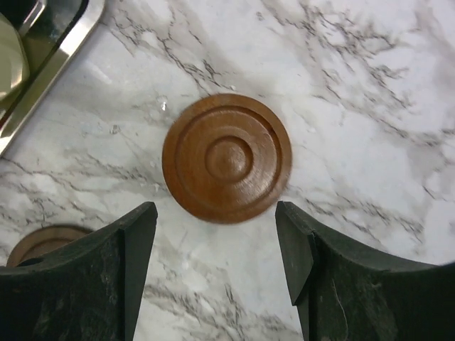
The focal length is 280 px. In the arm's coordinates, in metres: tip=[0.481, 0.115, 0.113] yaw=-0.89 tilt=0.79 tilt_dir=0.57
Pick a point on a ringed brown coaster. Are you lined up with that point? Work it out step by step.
Ringed brown coaster: pixel (228, 156)
Where the gripper would land if it went straight down: (207, 183)
Offset right in the picture: about 0.018 m
Offset up in the picture: about 0.023 m
Picture right, in the arm's axes = (cos(yaw), sin(yaw)) = (cos(-0.89), sin(-0.89)) = (0.629, -0.777)
Picture up, in the arm's axes = (-sin(yaw), cos(yaw)) = (0.777, 0.629)
Move = offset right * picture right + offset up * picture up = 0.018 * (0.629, -0.777) + 0.023 * (0.777, 0.629) = (0.029, 0.000) m
Target = tip + move = (0.481, 0.115) + (0.029, 0.000) = (0.510, 0.115) m
Distance to move = sqrt(0.029^2 + 0.000^2) = 0.029 m
Lined up (within 0.02 m)? 0.029 >= 0.02, so no
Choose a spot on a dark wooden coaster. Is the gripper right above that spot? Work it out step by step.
Dark wooden coaster: pixel (46, 239)
Where the gripper would land if it went straight down: (207, 183)
Offset right in the picture: about -0.133 m
Offset up in the picture: about -0.044 m
Picture right, in the arm's axes = (cos(yaw), sin(yaw)) = (cos(-0.89), sin(-0.89)) = (0.629, -0.777)
Picture up, in the arm's axes = (-sin(yaw), cos(yaw)) = (0.777, 0.629)
Move = offset right * picture right + offset up * picture up = -0.133 * (0.629, -0.777) + (-0.044) * (0.777, 0.629) = (-0.118, 0.076) m
Target = tip + move = (0.481, 0.115) + (-0.118, 0.076) = (0.363, 0.191) m
Distance to move = sqrt((-0.118)^2 + 0.076^2) = 0.140 m
Lined up (within 0.02 m)? 0.140 >= 0.02, so no
